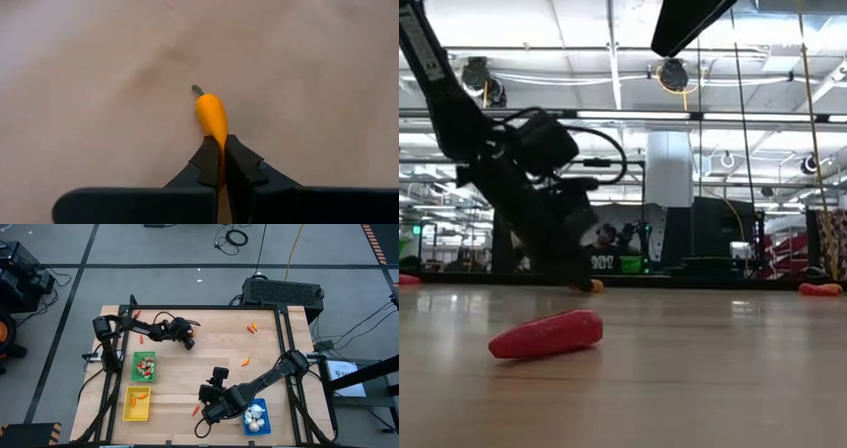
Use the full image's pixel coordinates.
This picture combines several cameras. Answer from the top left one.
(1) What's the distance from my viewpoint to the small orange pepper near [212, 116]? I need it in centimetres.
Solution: ~11 centimetres
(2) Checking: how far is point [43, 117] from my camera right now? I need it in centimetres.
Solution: ~10 centimetres
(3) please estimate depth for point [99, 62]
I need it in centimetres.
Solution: ~11 centimetres
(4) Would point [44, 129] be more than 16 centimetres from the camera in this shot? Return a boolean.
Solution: false
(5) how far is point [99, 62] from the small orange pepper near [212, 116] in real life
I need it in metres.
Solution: ~0.07 metres
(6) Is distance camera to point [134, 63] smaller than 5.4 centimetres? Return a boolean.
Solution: false
